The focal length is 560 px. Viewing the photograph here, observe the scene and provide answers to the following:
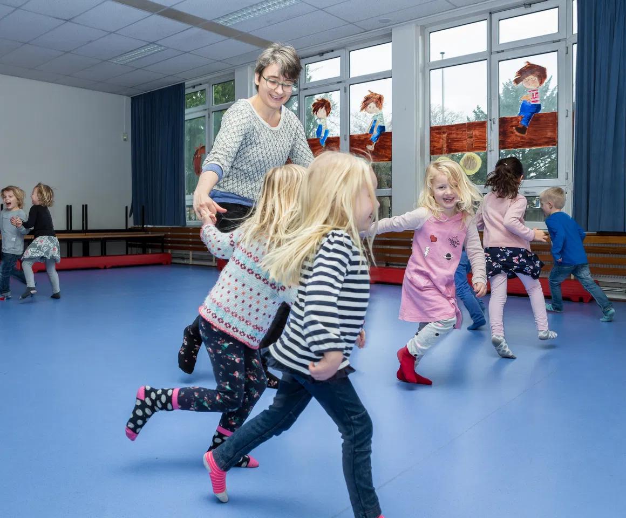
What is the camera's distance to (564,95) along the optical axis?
5926 mm

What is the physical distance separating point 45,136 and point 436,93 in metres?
6.90

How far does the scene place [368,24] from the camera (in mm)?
6906

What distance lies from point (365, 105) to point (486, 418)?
6178mm

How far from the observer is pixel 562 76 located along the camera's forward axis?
593 centimetres

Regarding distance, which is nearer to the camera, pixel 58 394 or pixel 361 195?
pixel 361 195

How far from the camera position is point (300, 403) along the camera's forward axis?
1350mm

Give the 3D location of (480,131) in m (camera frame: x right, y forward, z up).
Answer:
(1.99, 6.59, 1.51)

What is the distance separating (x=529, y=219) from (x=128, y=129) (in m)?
7.97

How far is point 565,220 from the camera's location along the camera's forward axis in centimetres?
435

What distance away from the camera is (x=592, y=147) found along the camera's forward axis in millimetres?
5488

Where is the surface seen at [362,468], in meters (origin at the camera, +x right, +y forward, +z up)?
(0.11, 1.22, -0.46)

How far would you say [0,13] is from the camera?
6.50 metres

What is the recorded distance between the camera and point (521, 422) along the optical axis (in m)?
2.04

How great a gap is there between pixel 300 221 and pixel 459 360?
198 cm

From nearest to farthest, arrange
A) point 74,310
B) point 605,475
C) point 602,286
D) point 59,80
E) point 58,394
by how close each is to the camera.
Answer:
point 605,475 < point 58,394 < point 74,310 < point 602,286 < point 59,80

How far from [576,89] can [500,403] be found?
449 cm

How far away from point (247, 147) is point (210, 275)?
228 inches

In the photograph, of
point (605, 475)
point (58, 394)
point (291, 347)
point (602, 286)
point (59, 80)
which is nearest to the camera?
point (291, 347)

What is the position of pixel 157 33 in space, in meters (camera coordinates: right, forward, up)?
(-2.02, 7.20, 2.92)

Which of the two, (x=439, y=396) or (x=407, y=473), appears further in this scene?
(x=439, y=396)

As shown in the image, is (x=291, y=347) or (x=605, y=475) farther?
(x=605, y=475)

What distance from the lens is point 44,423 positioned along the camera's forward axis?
6.55 ft
